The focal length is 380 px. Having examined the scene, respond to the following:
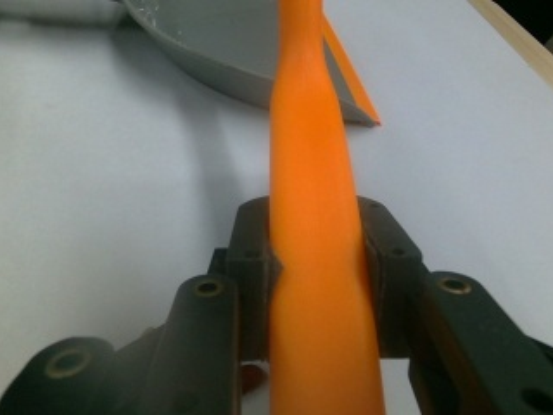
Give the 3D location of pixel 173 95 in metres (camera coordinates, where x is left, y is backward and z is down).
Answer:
(0.057, -0.209, -0.062)

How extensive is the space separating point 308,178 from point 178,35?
202 mm

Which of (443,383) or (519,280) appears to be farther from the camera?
(519,280)

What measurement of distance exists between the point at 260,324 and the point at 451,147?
0.200 m

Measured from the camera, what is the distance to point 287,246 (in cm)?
8.2

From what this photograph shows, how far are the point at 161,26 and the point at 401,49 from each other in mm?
182

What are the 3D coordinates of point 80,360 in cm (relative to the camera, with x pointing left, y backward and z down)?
(3.1, -5.9, 2.4)

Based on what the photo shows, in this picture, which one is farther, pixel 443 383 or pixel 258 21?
pixel 258 21

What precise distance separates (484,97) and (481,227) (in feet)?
0.429

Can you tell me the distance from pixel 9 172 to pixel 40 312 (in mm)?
68

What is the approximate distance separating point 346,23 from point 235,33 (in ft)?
0.335

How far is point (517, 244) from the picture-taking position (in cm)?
19.2

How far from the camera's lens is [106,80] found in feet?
0.675

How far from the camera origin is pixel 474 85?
0.283 meters

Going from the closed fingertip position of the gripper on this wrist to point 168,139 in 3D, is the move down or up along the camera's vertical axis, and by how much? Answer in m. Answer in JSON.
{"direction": "up", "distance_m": 0.041}

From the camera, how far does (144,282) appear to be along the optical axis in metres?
0.141

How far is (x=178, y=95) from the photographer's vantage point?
210mm

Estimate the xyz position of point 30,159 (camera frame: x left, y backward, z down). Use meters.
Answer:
(0.108, -0.164, -0.021)

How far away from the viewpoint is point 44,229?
14.6 cm

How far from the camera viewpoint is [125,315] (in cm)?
13.3

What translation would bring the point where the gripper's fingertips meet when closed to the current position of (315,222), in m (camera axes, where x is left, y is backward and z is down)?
(0.000, 0.031, -0.003)

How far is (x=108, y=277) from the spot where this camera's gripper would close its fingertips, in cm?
7.9

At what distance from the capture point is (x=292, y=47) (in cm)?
9.2

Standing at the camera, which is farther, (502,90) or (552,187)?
(502,90)

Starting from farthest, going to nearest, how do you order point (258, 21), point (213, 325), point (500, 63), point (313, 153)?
point (500, 63) > point (258, 21) > point (313, 153) > point (213, 325)

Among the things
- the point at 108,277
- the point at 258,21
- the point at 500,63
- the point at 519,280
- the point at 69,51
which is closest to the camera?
the point at 108,277

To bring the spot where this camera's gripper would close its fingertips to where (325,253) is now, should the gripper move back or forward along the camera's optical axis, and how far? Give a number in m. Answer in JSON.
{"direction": "back", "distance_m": 0.033}
